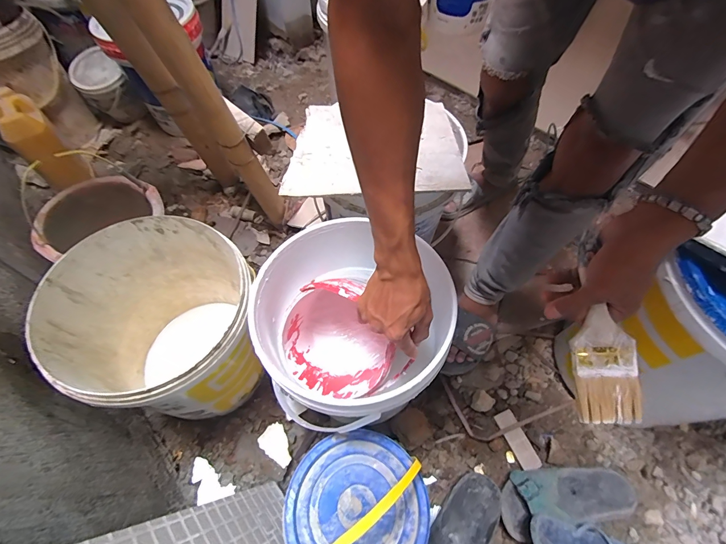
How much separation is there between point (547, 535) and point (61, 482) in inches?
27.73

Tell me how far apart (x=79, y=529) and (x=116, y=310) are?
38.3 centimetres

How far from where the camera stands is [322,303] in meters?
0.68

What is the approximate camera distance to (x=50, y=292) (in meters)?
0.53

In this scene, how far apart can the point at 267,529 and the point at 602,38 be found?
1435mm

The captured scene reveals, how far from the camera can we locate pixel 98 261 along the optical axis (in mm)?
605

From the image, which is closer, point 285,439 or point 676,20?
point 676,20

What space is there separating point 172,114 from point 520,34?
31.39 inches

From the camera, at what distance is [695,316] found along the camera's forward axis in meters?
0.46

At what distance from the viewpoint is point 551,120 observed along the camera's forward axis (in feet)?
3.65

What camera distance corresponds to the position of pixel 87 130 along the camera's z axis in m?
1.25

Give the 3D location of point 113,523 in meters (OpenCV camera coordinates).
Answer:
(-0.326, 0.328, 0.454)

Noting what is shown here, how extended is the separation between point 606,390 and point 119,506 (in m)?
0.65

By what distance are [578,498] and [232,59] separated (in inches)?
71.78

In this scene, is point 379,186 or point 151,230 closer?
point 379,186

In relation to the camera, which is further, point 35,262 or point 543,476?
point 35,262

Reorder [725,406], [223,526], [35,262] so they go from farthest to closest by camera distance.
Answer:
[35,262] > [725,406] > [223,526]

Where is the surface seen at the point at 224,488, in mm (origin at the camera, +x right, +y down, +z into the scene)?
(-267, 417, 669)

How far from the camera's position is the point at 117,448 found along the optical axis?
0.58m

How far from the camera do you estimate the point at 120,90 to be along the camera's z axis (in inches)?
46.46

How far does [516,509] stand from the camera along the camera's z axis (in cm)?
62.9

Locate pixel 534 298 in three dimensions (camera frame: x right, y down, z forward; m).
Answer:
(0.415, 0.064, 0.840)

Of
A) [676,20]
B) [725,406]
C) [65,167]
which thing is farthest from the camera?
[65,167]
